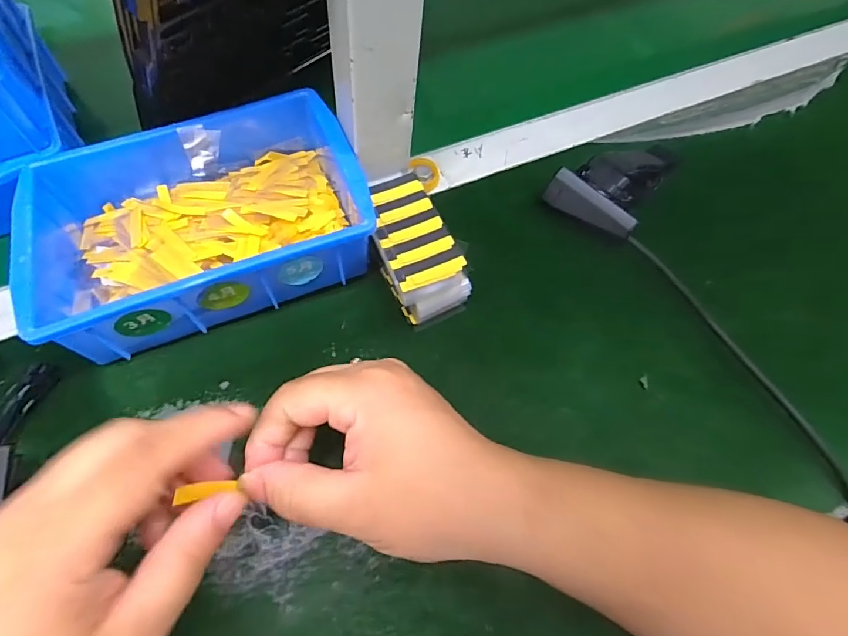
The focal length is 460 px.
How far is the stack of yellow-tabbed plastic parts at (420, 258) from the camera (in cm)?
31.7
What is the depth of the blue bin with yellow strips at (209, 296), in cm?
31.1
